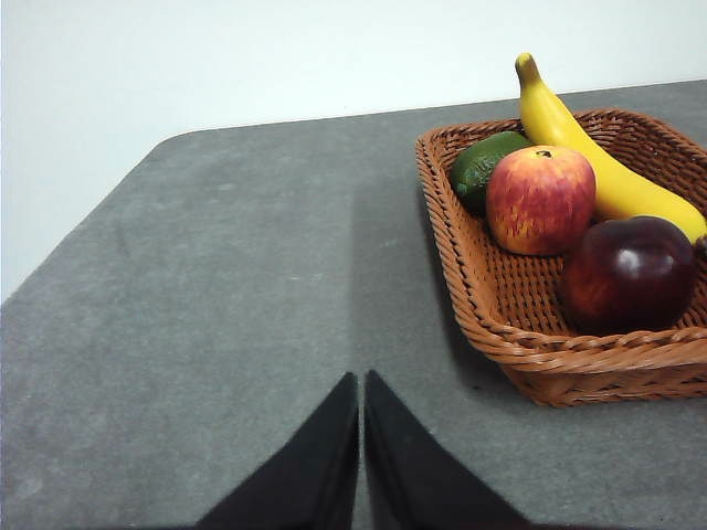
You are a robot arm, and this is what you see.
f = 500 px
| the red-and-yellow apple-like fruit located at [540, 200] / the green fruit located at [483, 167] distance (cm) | 7.2 |
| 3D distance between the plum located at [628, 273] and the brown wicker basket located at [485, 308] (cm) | 7.2 |
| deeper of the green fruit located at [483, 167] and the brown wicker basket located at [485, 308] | green fruit |
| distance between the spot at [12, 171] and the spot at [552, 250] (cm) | 76.3 |
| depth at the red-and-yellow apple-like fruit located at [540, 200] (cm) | 31.3 |
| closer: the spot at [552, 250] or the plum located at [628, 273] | plum located at [628, 273] |
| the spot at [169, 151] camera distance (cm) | 66.2 |
